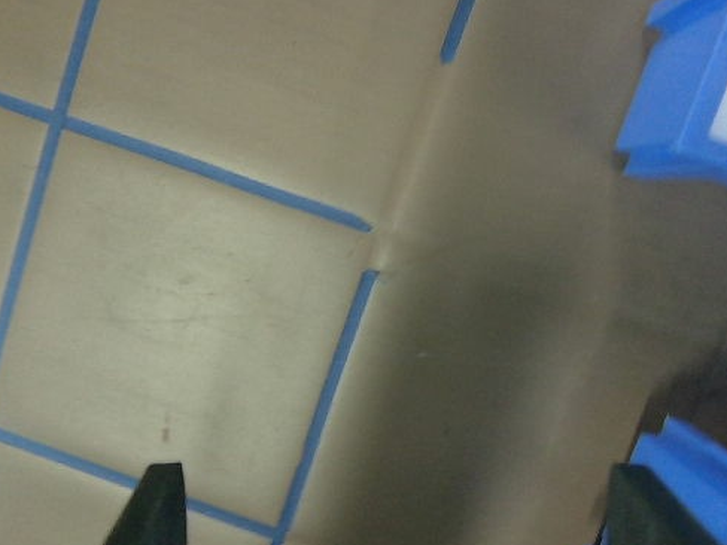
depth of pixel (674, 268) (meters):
0.468
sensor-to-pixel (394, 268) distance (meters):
0.476
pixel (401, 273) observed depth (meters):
0.476
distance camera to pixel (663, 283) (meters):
0.469
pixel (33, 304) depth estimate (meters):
0.490
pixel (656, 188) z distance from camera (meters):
0.462
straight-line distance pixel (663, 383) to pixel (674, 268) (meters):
0.078
